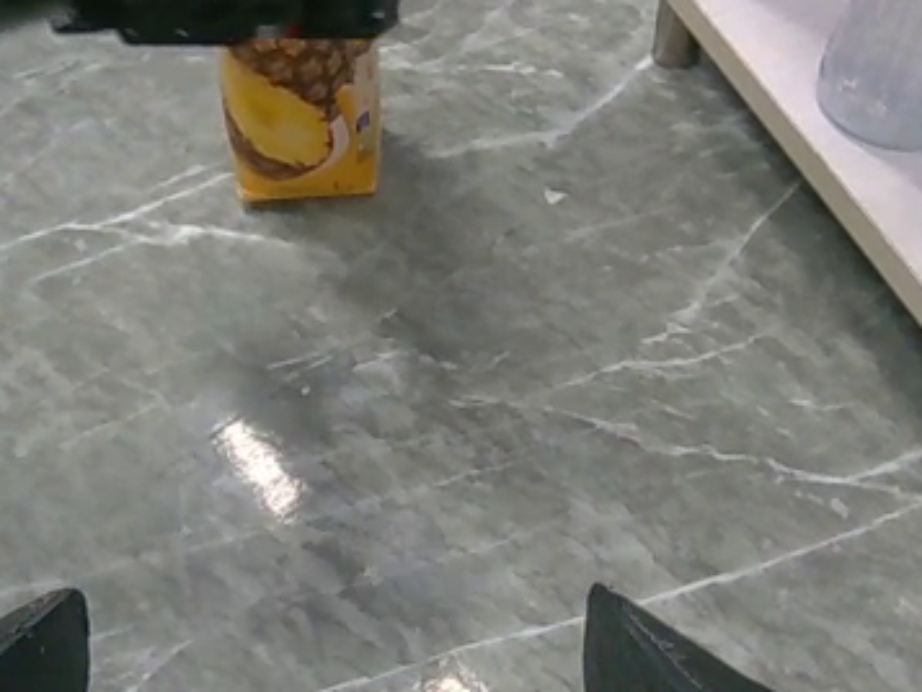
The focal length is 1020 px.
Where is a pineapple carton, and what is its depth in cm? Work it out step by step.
Pixel: (303, 99)
Edge pixels: (225, 121), (378, 121)
Span in the image = 378 − 225 = 153 px
Actual span ≈ 7.1 cm
Depth = focal length × actual span / span in the image = 1020 × 7.1 / 153 = 47.3 cm
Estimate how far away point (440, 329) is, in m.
0.471
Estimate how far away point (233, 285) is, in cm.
50.1
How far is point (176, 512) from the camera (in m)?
0.445
